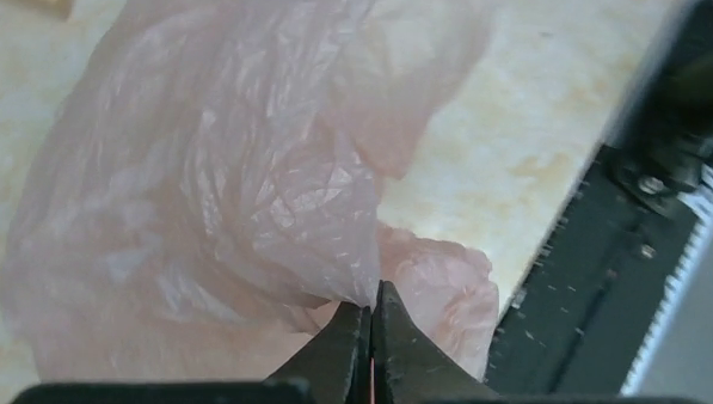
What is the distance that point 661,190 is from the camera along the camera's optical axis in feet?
1.326

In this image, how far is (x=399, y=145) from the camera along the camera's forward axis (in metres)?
0.346

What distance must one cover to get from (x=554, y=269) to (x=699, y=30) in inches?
10.04

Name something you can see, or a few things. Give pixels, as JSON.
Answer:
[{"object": "bag", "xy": [217, 176]}]

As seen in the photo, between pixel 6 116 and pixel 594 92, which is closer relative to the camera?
pixel 6 116

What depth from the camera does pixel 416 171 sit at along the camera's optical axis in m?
0.358

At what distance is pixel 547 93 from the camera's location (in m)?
0.396

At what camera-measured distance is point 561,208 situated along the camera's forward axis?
389 millimetres

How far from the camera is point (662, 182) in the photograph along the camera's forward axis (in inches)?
15.97

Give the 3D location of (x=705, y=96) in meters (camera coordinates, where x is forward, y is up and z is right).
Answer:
(0.376, 0.079, 0.260)

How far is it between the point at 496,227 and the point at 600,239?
0.297 ft

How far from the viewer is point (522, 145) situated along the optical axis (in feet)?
1.263

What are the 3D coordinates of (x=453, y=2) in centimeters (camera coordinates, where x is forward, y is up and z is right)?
(37.7, 14.4, 7.0)

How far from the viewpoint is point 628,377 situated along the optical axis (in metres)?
0.383

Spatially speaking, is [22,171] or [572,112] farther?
[572,112]

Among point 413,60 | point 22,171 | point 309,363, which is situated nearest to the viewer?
point 309,363

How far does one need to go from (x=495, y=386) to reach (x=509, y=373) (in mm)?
15

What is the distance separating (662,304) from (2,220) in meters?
0.459
